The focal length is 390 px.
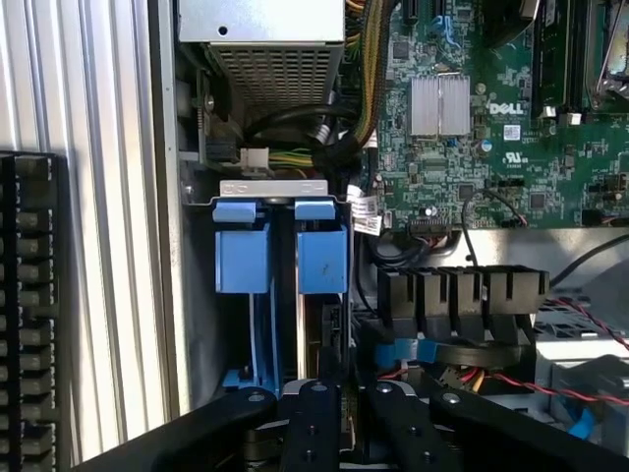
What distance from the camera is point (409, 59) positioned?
29.0cm

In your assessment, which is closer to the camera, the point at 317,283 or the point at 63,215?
the point at 317,283

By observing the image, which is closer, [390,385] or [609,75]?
[390,385]

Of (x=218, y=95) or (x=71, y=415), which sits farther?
(x=71, y=415)

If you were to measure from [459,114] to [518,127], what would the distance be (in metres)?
0.053

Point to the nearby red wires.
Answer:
(576, 395)

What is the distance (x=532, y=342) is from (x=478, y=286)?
0.046m

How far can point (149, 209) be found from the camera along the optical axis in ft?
1.051

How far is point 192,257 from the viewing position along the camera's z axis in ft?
0.531

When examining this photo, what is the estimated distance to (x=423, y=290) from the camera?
23.2cm

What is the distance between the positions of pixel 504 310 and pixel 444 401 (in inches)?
6.29

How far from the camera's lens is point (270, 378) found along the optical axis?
0.209m

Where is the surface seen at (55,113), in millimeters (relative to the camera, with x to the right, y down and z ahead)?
(-207, -102, 307)

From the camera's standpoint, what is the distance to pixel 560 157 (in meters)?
0.302

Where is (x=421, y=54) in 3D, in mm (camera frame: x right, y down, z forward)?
(81, -140, 290)

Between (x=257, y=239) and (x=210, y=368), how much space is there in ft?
0.253

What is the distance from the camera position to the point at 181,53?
15.0cm

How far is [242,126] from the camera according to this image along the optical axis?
0.221m
